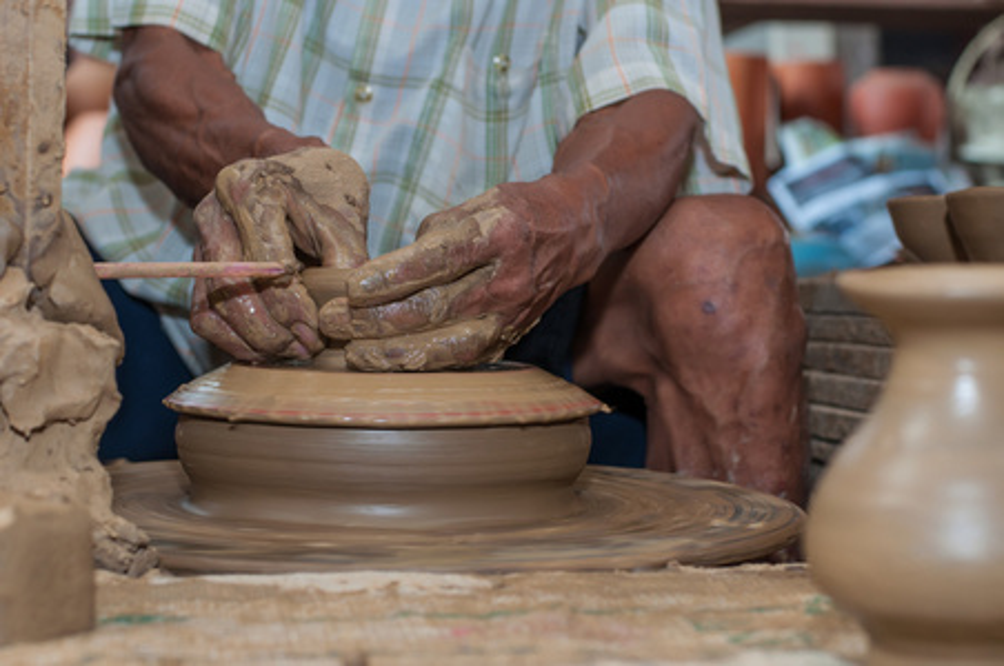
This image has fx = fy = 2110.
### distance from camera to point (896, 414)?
roughly 94 centimeters

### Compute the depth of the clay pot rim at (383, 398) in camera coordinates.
roughly 126 centimeters

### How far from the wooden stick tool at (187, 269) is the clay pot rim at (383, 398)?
roughly 14 centimeters

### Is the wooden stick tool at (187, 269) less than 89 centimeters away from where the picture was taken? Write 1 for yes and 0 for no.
0

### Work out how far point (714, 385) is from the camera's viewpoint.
roughly 163 centimeters

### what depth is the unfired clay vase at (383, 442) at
roughly 125 centimeters

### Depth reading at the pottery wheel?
roughly 122 centimeters

